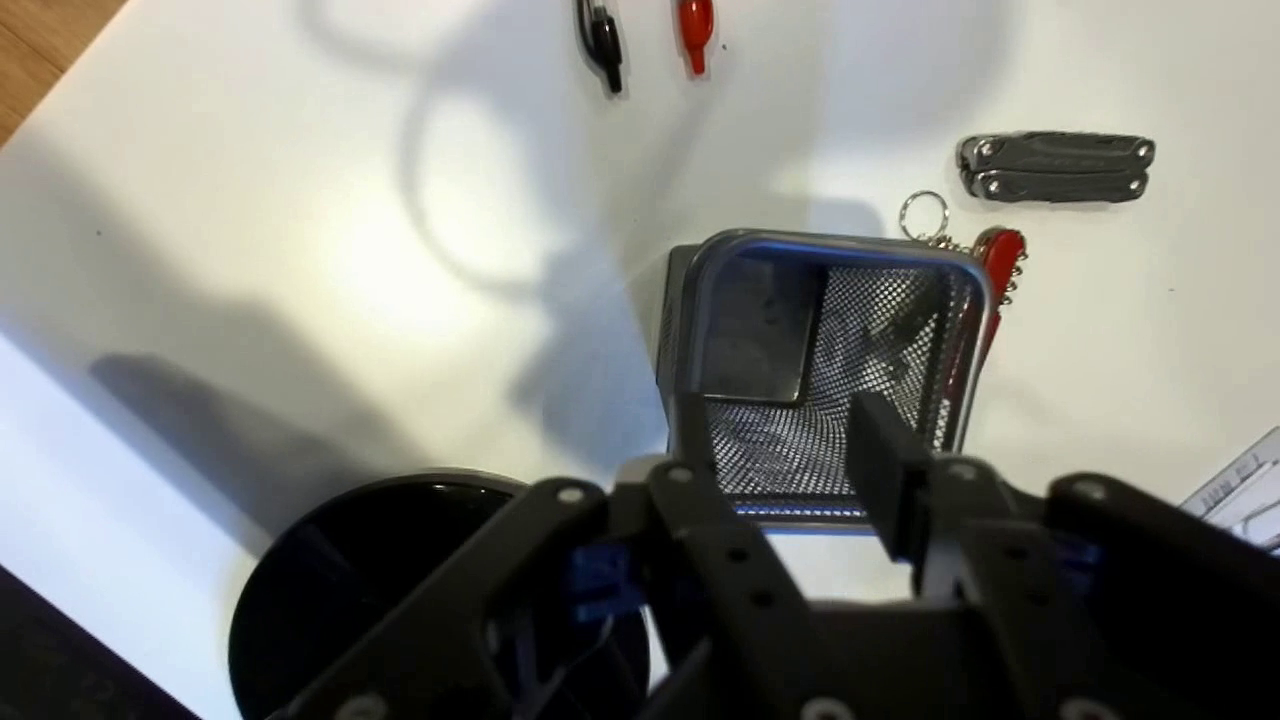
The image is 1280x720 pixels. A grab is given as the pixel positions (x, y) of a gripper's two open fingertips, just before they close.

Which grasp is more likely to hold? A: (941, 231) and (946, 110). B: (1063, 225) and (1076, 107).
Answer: B

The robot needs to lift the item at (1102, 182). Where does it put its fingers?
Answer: [[1039, 223], [1057, 110]]

